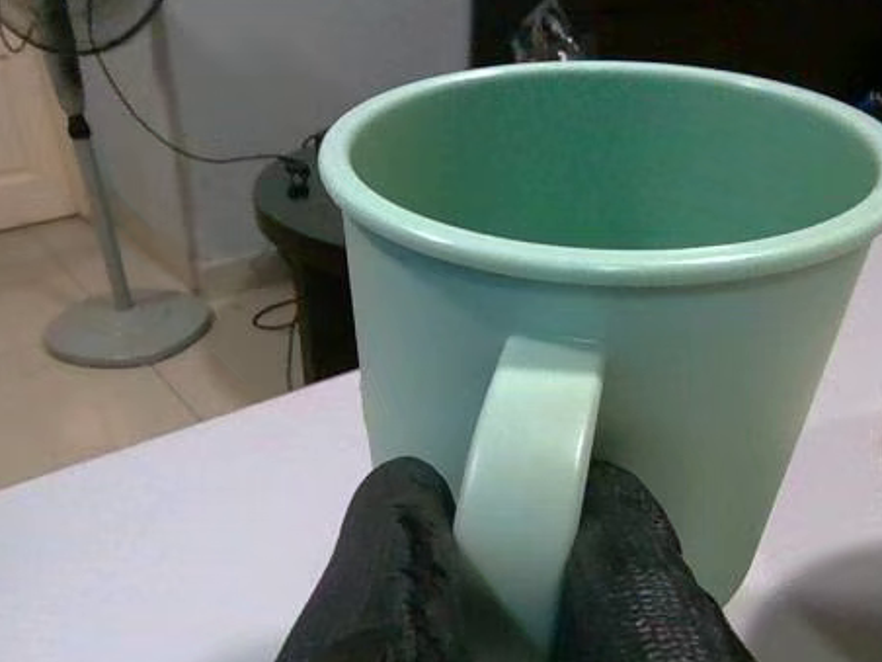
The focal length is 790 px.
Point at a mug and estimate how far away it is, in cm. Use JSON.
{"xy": [611, 309], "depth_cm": 8.1}
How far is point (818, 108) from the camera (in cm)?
11.9
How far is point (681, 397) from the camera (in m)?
0.090
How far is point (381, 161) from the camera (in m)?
0.130
